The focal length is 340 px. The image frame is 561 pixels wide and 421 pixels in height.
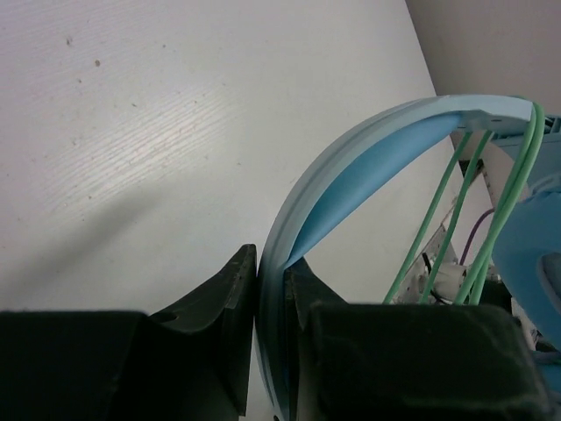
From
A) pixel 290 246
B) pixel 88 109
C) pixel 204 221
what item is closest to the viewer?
pixel 290 246

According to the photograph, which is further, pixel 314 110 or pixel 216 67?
pixel 314 110

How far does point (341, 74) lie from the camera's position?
0.510 metres

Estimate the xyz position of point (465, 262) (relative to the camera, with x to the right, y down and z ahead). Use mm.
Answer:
(385, 101, 719)

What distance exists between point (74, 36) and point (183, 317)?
1.120ft

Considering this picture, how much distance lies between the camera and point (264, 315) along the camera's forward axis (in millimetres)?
121

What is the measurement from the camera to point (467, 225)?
72.9cm

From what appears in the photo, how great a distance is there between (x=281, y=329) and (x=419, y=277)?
0.552 meters

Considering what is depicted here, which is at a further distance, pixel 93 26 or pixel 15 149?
pixel 93 26

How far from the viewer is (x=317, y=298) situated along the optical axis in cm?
8.8

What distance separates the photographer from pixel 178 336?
44 mm

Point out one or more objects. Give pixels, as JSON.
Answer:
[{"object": "pale-green cable", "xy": [456, 210]}]

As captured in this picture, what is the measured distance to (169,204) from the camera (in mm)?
361

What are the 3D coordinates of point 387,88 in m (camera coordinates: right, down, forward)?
(0.178, -0.215, 0.577)

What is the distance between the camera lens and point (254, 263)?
0.132m

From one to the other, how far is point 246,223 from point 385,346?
38.9 centimetres

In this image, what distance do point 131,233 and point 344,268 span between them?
311mm

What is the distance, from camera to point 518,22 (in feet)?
1.891
